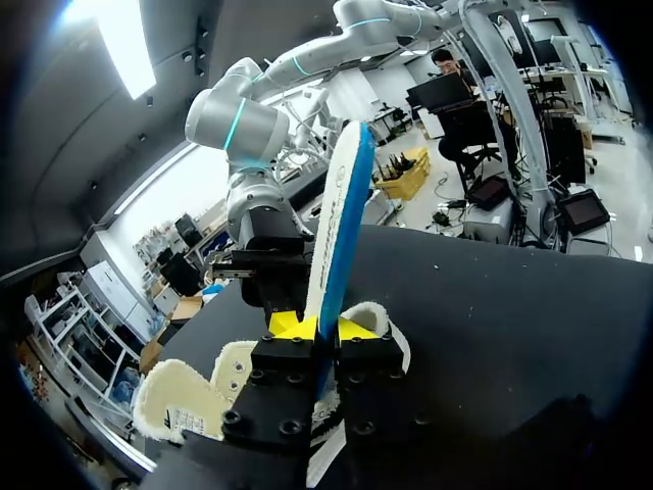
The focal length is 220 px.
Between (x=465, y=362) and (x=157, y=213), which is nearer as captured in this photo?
(x=465, y=362)

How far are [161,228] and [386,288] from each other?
4956 mm

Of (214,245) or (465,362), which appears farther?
(214,245)

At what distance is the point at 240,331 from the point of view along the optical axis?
0.342m

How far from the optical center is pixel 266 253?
0.699 ft

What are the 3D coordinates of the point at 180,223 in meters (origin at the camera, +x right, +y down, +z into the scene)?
(-3.008, -0.332, 3.625)

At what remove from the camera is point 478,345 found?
0.127m

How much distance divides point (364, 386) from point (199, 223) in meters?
4.731

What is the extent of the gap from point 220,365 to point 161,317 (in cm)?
384.6

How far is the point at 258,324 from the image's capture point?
0.331 m

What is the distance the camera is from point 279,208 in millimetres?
282

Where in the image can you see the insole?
(339, 204)

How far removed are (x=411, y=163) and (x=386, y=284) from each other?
7.359 ft

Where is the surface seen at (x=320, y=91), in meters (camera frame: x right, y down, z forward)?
(-0.049, -0.953, 1.154)

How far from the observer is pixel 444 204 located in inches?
65.35

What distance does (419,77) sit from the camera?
484.0 centimetres

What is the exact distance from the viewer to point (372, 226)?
1.287ft

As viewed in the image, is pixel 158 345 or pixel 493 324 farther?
pixel 158 345
